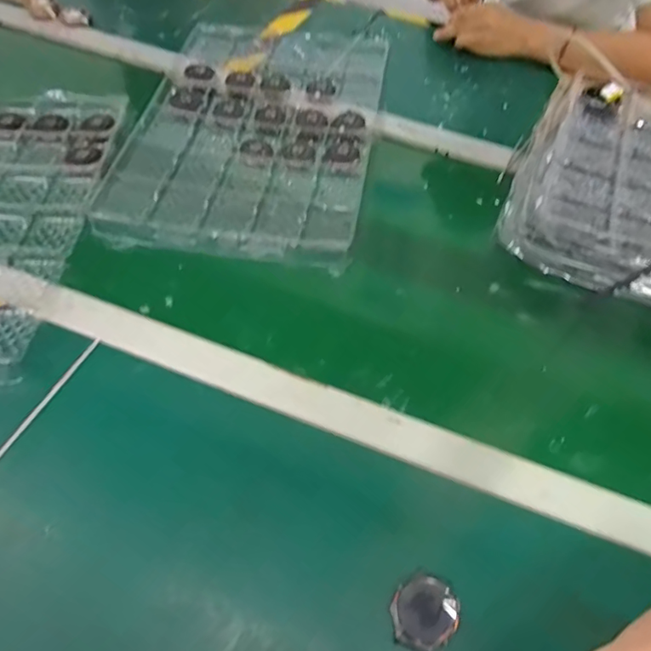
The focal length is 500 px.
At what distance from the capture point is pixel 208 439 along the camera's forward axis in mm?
464

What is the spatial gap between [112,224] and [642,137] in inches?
24.97

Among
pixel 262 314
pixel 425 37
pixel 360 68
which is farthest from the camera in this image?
pixel 425 37

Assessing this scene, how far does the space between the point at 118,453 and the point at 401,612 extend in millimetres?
275

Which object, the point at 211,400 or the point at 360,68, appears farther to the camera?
the point at 360,68

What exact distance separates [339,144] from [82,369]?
0.42 metres

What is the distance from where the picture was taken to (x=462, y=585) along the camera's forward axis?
1.320 ft

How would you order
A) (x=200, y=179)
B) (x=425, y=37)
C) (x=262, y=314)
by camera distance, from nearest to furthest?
(x=262, y=314), (x=200, y=179), (x=425, y=37)

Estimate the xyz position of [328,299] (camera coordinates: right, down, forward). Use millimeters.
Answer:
(6, -24, 542)

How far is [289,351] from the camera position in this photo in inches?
20.07

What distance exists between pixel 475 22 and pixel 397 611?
84.1 centimetres

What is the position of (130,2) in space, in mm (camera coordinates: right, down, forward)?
(-321, -535, 958)

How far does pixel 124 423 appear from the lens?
0.46 meters

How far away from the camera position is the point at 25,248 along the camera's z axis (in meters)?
0.59

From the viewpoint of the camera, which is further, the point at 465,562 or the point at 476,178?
the point at 476,178

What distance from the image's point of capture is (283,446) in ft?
1.53

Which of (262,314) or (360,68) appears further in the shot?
(360,68)

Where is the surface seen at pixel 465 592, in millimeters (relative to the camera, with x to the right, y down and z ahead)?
(120, 231, 399)

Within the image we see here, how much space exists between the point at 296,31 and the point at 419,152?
12.95 inches

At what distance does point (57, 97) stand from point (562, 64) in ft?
2.39

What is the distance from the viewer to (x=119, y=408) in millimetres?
462

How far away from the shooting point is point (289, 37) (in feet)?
2.81

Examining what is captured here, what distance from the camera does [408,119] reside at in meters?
0.74
